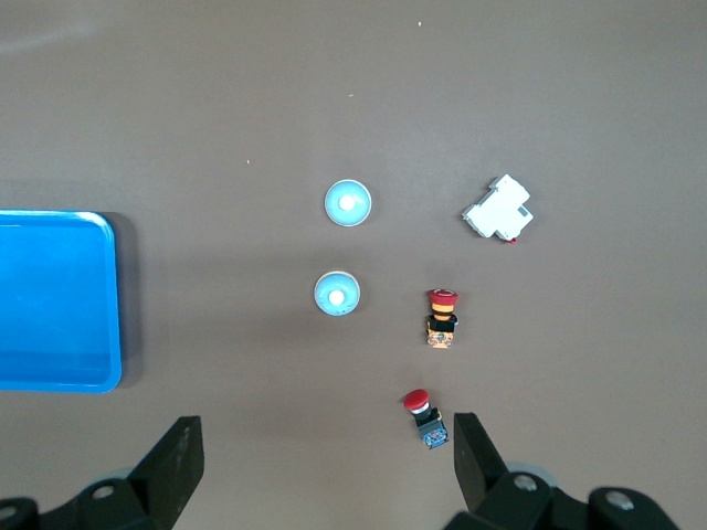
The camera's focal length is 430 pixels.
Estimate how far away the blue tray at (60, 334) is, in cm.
62.5
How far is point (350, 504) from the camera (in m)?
0.659
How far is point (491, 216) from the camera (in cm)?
55.8
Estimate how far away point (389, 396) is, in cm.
63.2
